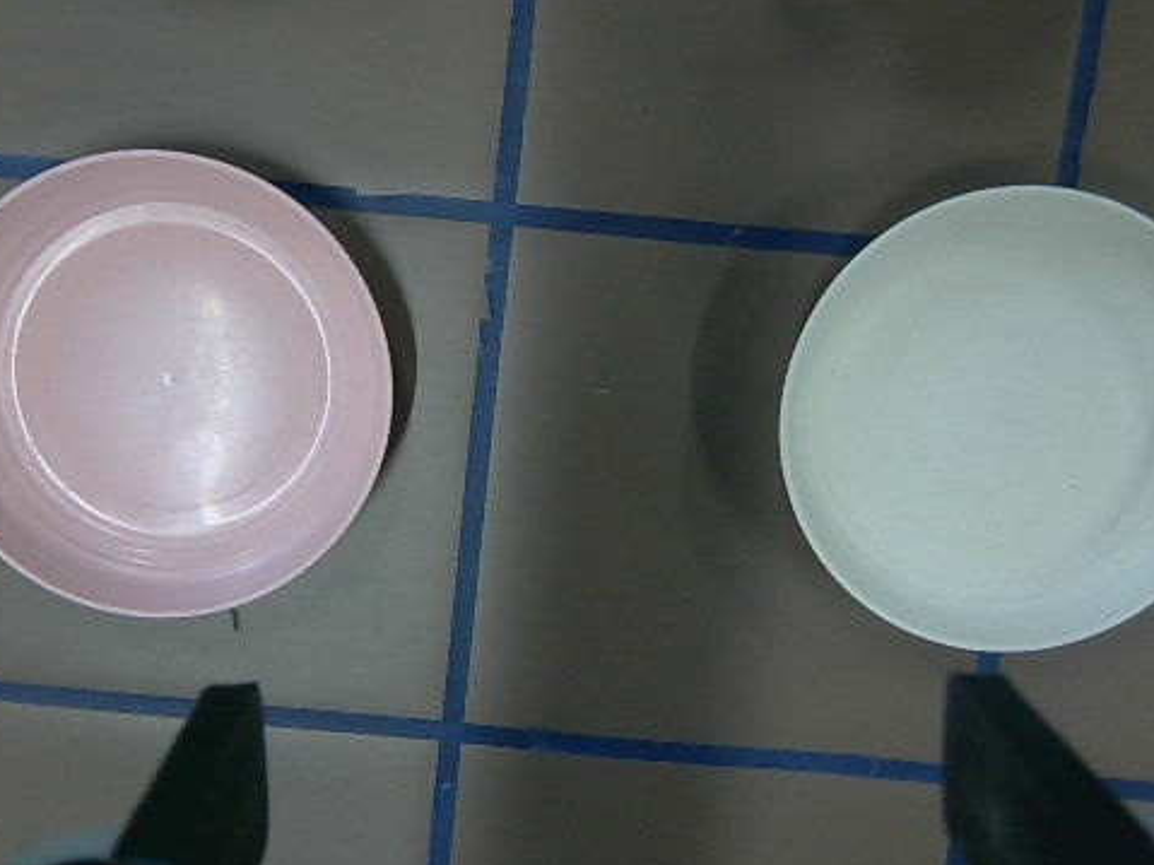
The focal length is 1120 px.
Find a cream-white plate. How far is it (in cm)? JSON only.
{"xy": [1020, 384], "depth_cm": 49.1}
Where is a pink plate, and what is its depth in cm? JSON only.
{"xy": [152, 369], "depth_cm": 49.8}
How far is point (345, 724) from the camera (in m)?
0.520
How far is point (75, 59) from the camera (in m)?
0.483
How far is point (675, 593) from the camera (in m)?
0.511
